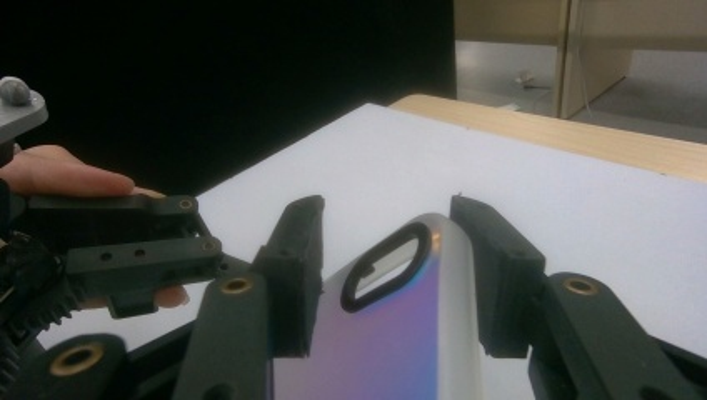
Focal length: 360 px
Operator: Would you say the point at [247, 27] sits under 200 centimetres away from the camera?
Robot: yep
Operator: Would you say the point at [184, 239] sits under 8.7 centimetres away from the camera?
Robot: nope
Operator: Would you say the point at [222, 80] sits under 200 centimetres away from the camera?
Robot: yep
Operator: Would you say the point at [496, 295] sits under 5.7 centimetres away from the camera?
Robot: nope
